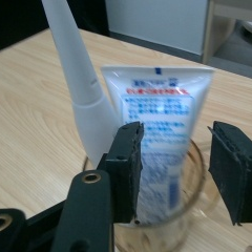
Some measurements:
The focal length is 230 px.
Prompt: How far does the camera sit from the surface at column 125, row 31? (Unit: m) Leave out the unit.
Response: 1.583

Prompt: Could you estimate how far the surface at column 31, row 127 is from the camera? (Unit: m) Leave out the unit.
Response: 0.331

Prompt: Guess how far the surface at column 228, row 135 is from the lens. (Unit: m) Leave out the unit.
Response: 0.084

Prompt: what's the gap in depth from the surface at column 66, row 113 to the surface at column 163, row 51
(Unit: m) Leave out the unit.
Response: 1.142

Prompt: Any idea how far the surface at column 125, row 31 is from the surface at column 242, row 40? (Unit: m) Leave out the unit.
Response: 0.826

